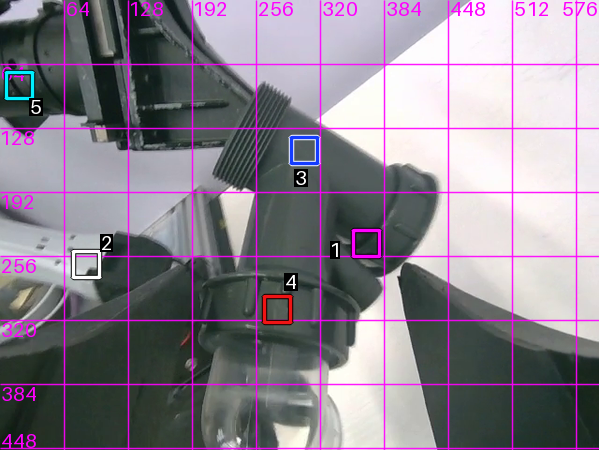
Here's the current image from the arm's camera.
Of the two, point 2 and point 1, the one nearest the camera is point 1.
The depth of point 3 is 18.1 cm.
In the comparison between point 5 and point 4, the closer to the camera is point 4.
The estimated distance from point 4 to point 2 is 35.0 cm.
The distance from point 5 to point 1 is 22.2 cm.
